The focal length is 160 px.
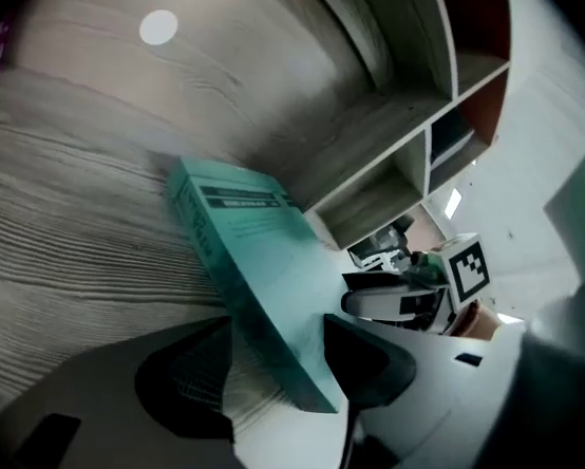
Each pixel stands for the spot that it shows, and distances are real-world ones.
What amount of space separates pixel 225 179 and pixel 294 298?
126mm

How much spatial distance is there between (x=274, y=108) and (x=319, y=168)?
0.404 ft

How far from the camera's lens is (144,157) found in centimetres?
11.4

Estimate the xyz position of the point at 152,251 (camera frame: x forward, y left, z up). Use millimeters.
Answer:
(87, 96, -11)

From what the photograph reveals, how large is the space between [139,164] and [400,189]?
525 mm

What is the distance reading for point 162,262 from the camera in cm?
8.9

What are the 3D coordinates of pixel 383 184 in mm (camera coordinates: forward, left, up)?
(420, -263, 145)

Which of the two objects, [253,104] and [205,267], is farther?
[253,104]

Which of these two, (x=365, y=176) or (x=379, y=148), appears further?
(x=365, y=176)

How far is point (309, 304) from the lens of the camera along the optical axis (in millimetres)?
133

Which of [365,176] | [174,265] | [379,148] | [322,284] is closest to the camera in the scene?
[174,265]

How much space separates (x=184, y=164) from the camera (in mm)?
110

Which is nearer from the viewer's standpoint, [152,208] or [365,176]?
[152,208]

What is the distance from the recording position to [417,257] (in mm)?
193

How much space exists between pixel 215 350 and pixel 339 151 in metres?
0.282

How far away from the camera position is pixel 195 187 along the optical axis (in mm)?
107

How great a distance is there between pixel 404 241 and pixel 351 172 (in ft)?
4.196

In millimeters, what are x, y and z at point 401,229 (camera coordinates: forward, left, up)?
(1178, -892, 44)

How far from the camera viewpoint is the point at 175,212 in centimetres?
11.8

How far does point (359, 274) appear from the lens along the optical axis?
0.783 feet

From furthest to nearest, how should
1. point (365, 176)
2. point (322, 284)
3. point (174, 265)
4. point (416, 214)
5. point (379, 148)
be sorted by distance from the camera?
point (416, 214)
point (365, 176)
point (379, 148)
point (322, 284)
point (174, 265)

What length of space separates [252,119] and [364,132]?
0.177m

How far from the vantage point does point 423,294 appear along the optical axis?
0.447 ft
